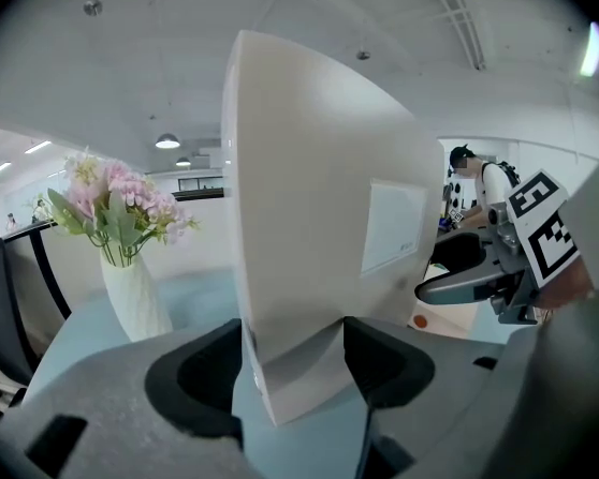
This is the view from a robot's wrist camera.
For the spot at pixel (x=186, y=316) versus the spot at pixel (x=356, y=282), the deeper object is the spot at pixel (x=186, y=316).
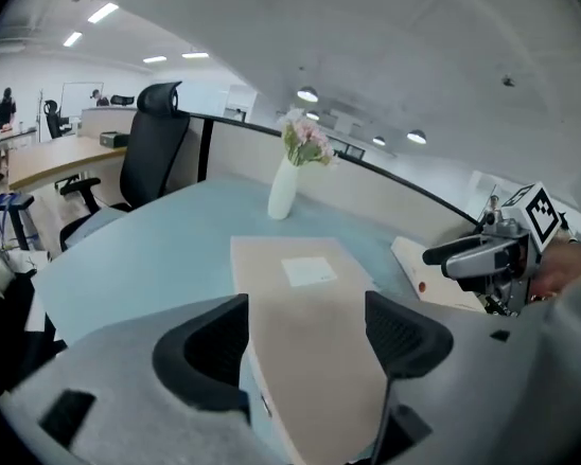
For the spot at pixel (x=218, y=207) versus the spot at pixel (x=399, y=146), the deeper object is the spot at pixel (x=399, y=146).
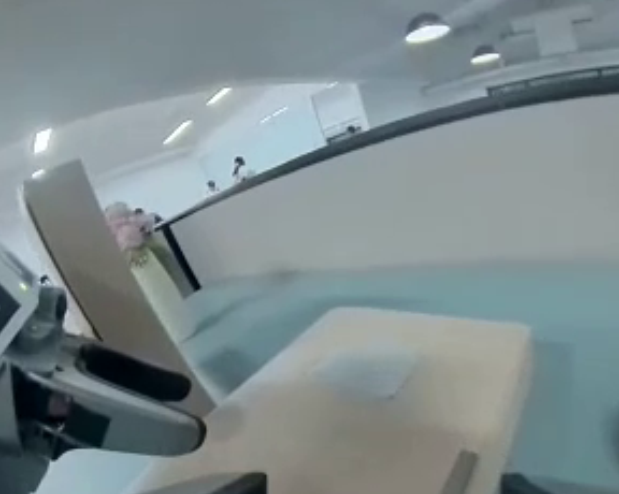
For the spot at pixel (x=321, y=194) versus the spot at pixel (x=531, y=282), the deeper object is the spot at pixel (x=321, y=194).
